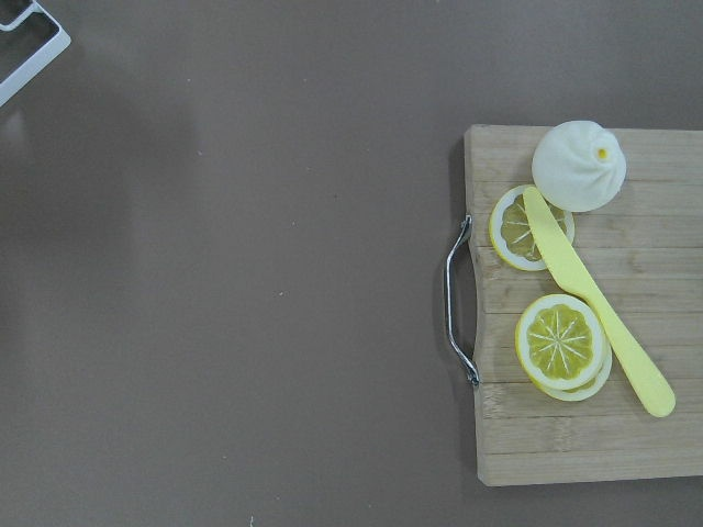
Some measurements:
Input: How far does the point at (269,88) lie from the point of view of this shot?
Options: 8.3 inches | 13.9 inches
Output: 13.9 inches
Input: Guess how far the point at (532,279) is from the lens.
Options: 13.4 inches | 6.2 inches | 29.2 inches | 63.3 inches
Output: 13.4 inches
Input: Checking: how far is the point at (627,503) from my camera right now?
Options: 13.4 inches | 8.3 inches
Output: 13.4 inches
